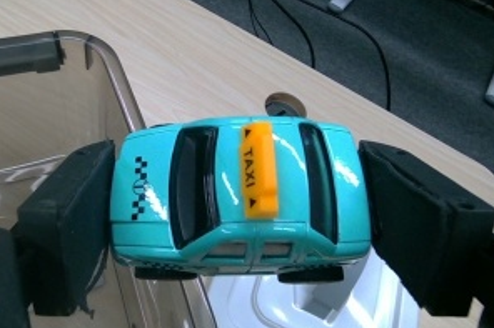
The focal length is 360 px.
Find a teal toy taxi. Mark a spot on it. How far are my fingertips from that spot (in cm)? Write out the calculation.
Where the fingertips would meet: at (233, 160), depth ≈ 11.2 cm
Teal toy taxi: at (241, 193), depth ≈ 7.6 cm
Ahead = object depth - fingertip depth = 7.6 - 11.2 = -3.6 cm
Right of the fingertips ≈ -0.1 cm
Down from the fingertips ≈ 0.5 cm
Distance = √(ahead² + right² + down²) = √((-3.6)² + (-0.1)² + 0.5²) = 3.6 cm
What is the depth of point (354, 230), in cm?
8.0
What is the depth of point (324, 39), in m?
1.492
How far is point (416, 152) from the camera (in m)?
0.411
